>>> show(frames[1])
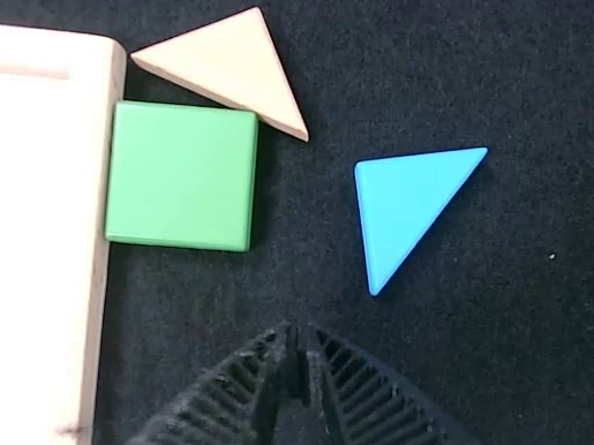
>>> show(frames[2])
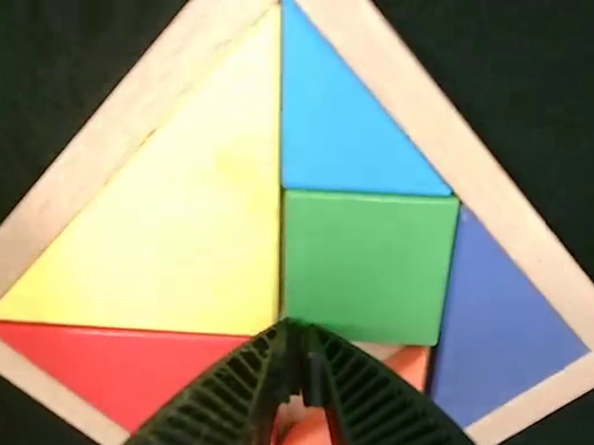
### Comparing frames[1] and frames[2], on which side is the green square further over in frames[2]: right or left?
Right.

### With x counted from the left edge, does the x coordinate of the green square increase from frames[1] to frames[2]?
Yes.

